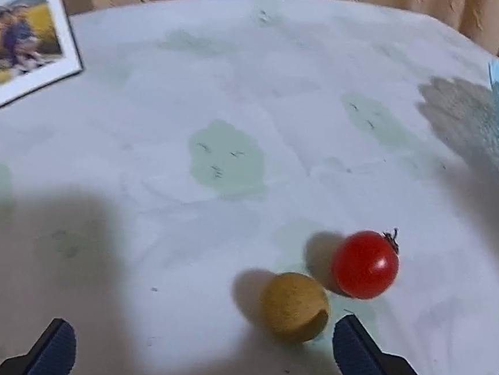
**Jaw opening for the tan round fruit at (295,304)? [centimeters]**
2.5 centimeters, roughly.

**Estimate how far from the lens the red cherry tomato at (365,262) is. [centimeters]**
I'd estimate 13.1 centimeters.

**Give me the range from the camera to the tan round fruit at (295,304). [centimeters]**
Depth: 12.1 centimeters.

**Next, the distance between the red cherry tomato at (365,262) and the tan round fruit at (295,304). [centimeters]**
My estimate is 3.7 centimeters.

